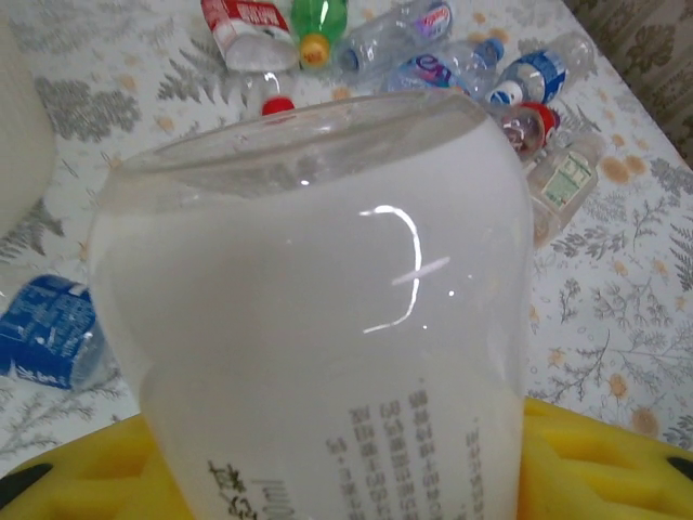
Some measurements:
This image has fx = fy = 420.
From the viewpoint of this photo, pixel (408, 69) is 430 mm away.
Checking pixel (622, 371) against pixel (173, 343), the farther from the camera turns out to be pixel (622, 371).
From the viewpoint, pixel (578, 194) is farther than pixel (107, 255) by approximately 351 mm.
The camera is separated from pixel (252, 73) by 437 mm.
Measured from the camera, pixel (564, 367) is 388 mm away.
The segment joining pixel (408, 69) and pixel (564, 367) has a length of 328 mm.
